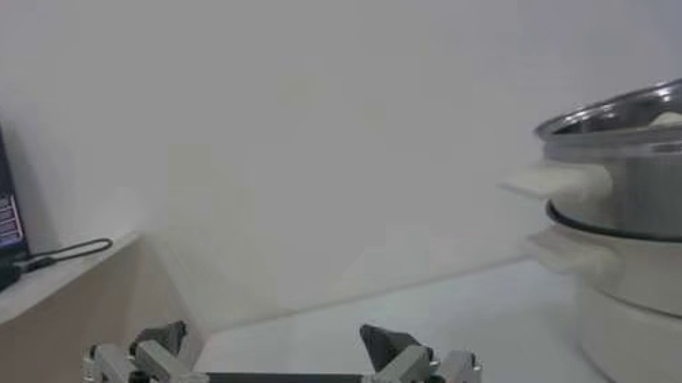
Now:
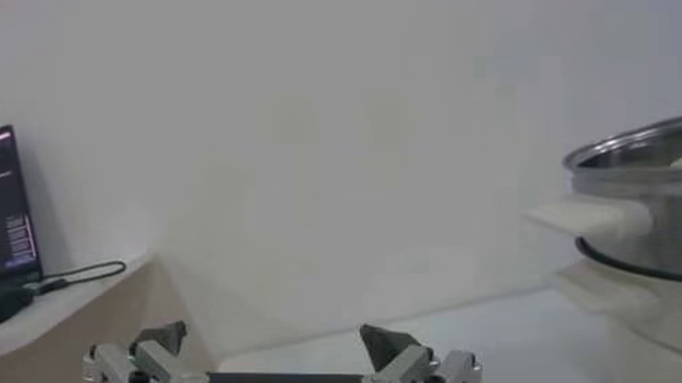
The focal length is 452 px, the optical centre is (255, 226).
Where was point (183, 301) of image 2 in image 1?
[170, 278]
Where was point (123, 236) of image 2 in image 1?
[109, 215]
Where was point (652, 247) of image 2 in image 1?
[614, 208]
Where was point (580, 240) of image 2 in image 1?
[549, 206]
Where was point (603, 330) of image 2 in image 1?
[575, 296]
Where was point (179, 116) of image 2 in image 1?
[163, 94]
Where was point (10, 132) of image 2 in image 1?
out of view
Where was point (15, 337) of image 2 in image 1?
[3, 310]
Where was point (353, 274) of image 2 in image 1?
[338, 249]
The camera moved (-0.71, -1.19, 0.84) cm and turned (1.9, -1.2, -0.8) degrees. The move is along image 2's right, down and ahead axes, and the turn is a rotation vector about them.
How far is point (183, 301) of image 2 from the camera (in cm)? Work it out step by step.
Match in image 1: (170, 278)
Lens distortion: small
Corrected for the turn = (170, 278) rotated by (-1.9, 1.2, 0.8) degrees = (179, 292)
Shift in y = 292 - 301 = -9 px, too small to triangulate
Depth ≈ 72.4 cm
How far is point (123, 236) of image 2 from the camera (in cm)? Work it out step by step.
Match in image 1: (109, 215)
Lens distortion: small
Corrected for the turn = (109, 215) rotated by (-1.9, 1.2, 0.8) degrees = (119, 228)
Shift in y = 228 - 236 = -8 px, too small to triangulate
Depth ≈ 72.8 cm
